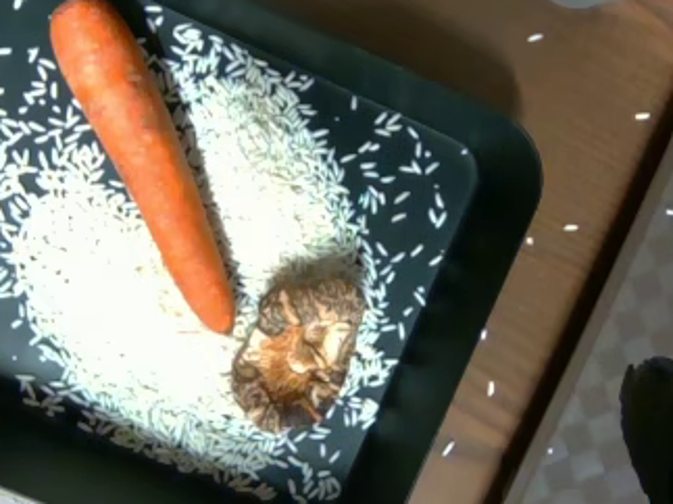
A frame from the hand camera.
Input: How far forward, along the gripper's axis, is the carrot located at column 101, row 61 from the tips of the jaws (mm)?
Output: About 158 millimetres.
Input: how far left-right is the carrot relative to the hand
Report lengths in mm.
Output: About 72 millimetres left, I think.
